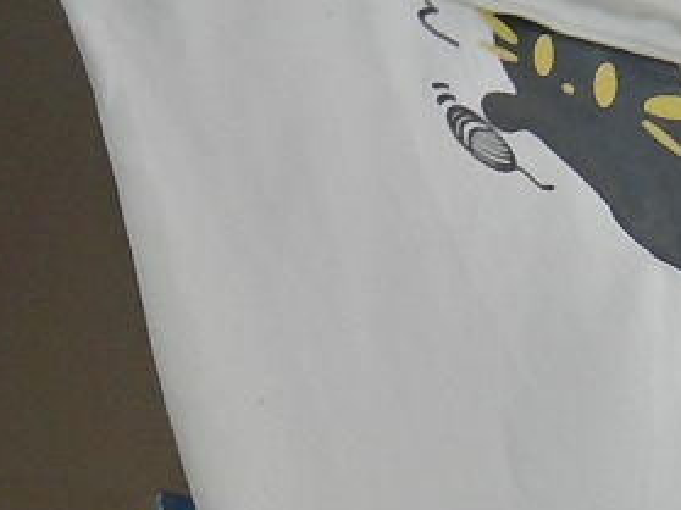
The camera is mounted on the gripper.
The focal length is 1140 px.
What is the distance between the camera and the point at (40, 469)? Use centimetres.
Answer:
37.4 centimeters
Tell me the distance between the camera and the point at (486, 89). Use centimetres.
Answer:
37.1 centimeters
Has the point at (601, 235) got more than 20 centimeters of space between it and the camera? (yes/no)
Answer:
yes
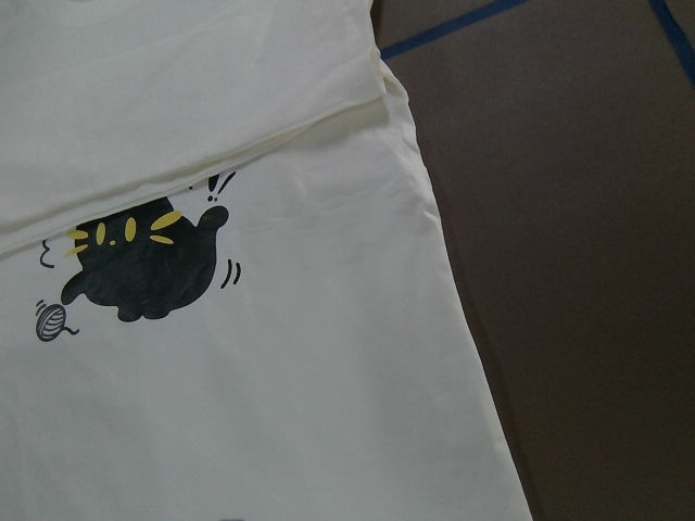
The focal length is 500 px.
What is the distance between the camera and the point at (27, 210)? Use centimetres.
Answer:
43.7 centimeters
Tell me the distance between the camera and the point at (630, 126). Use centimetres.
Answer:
31.1 centimeters
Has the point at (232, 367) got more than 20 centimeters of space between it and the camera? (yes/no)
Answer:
yes
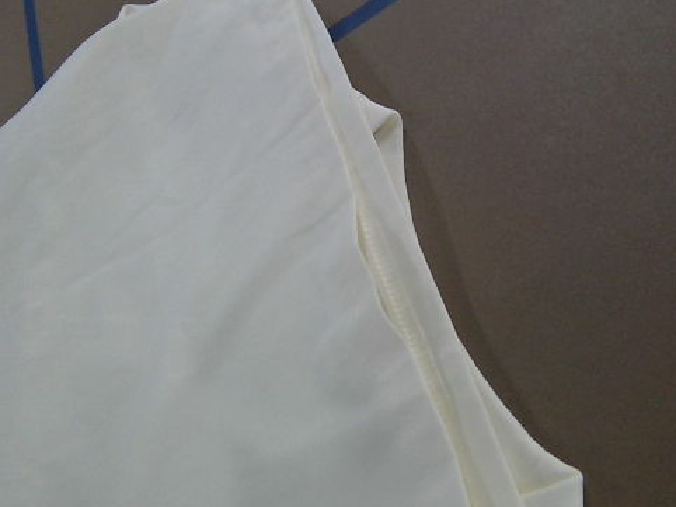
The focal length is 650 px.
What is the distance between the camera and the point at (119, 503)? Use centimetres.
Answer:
30.4 centimeters
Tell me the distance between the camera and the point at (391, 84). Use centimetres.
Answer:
30.2 centimeters
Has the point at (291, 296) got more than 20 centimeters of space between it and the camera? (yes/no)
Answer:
yes
